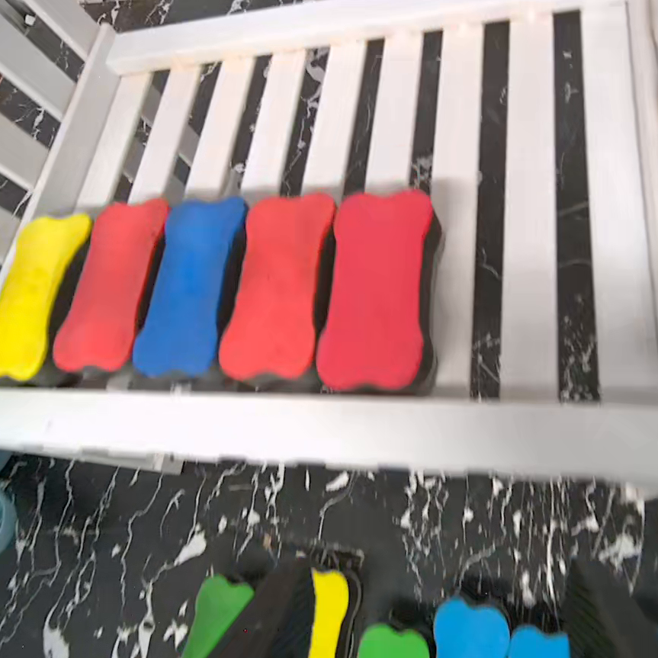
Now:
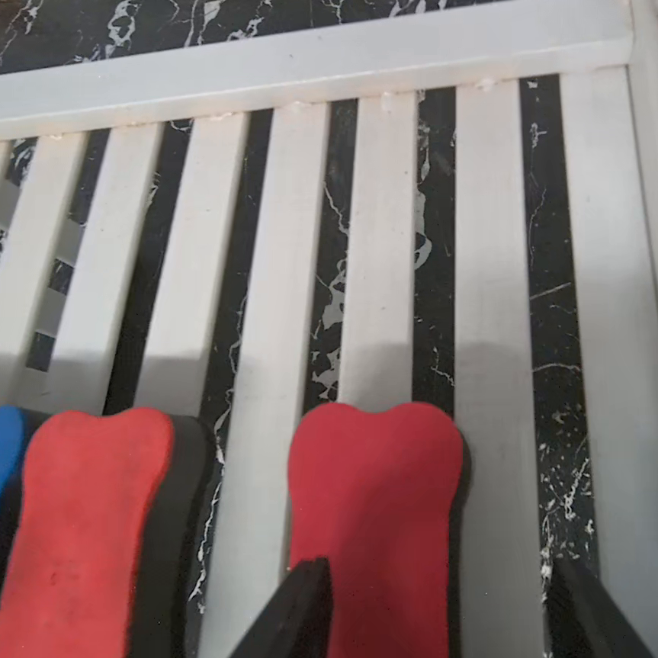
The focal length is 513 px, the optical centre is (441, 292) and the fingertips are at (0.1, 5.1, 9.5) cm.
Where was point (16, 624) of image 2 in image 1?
[248, 297]
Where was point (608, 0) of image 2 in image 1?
out of view
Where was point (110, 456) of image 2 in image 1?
[299, 217]
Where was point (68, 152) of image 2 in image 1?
[244, 69]
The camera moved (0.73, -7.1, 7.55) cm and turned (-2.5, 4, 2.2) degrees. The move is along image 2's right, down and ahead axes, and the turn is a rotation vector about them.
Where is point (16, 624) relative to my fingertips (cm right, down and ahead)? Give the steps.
In image 1: (248, 297)
Lens distortion: small
Corrected for the turn = (248, 297) rotated by (2.5, -4, -2.2) degrees = (206, 283)
Shift in y = 283 - 624 = -341 px
Pixels from centre = 283 - 292 = -9 px
Depth = (focal length * move down - pixels from centre * move ahead) / shift = (513 * (-7.1) - (-9) * 7.55) / (-341) = (-3642.3 - (-67.95)) / (-341) = -3574.35 / (-341) = 10.5 cm
Right of the camera: about -8.7 cm
Down from the camera: about 6.3 cm
From the fingertips = (right, down, depth) - fingertips = (-8.7, 6.3, 10.5) - (0.1, 5.1, 9.5) = (-8.8, 1.2, 1.0) cm
Would closing now pinch that exact spot? no
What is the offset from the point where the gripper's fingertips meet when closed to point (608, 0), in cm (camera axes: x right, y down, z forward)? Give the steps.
In image 1: out of view, so can't triangulate
Depth: about 15.2 cm
Right of the camera: about 5.0 cm
Down from the camera: about -8.1 cm
From the fingertips = (right, down, depth) - fingertips = (5.0, -8.1, 15.2) - (0.1, 5.1, 9.5) = (4.9, -13.2, 5.7) cm
Would closing now pinch that exact spot? no
